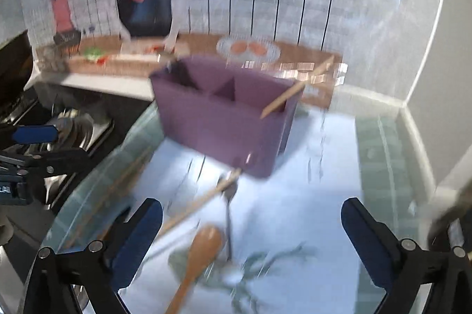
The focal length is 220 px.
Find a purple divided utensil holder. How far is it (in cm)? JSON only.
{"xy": [211, 103], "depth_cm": 22.2}
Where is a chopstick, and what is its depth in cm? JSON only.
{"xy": [275, 105], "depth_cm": 25.3}
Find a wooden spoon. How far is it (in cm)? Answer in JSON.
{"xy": [207, 243], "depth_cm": 20.6}
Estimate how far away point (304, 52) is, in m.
0.337
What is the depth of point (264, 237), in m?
0.220
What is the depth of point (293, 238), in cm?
21.9
